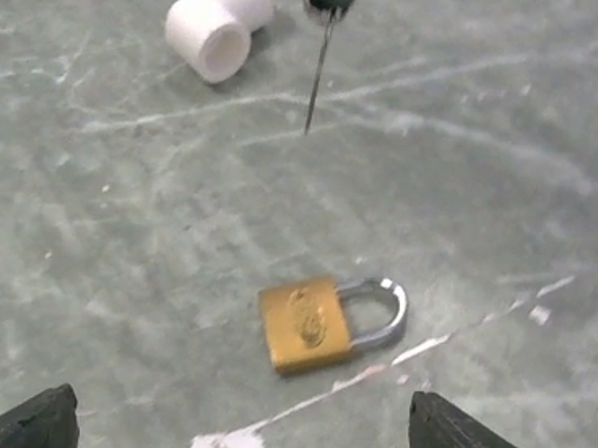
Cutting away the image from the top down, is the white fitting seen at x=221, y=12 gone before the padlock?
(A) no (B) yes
B

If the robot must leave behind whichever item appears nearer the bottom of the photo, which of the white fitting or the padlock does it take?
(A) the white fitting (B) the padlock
A

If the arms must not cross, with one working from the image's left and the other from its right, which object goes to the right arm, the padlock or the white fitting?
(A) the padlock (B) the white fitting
A

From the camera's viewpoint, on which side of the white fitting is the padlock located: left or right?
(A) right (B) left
A

